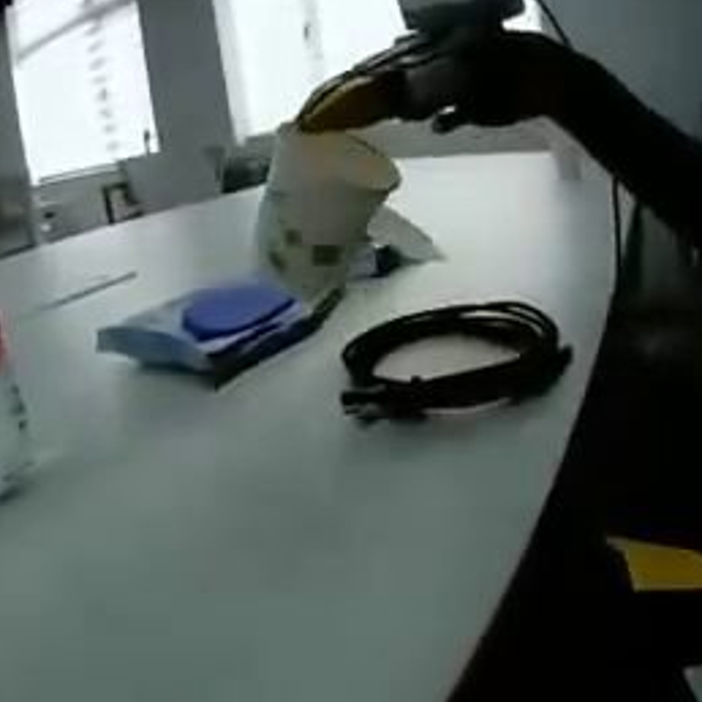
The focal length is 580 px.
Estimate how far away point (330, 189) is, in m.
0.290
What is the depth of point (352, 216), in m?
0.299
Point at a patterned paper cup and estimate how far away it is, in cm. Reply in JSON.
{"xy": [322, 208], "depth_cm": 29.4}
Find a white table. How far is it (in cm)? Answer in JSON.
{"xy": [194, 575], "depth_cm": 19.2}
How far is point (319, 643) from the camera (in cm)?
15.3
